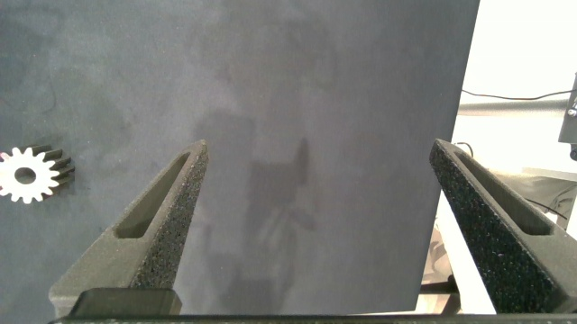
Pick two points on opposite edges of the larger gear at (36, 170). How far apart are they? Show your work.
Real size ≈ 4.8 cm
Opposite edges: (36, 146), (36, 200)
Apparent size = 200 - 146 = 54 px
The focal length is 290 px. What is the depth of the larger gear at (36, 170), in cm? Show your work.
Distance = focal length · real size / apparent size = 290 · 4.8 / 54 = 25.8 cm
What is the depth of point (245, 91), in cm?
31.8
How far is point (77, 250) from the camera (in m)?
0.30
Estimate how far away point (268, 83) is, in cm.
32.2
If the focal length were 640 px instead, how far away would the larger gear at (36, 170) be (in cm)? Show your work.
Distance = focal length · real size / apparent size = 640 · 4.8 / 54 = 56.9 cm
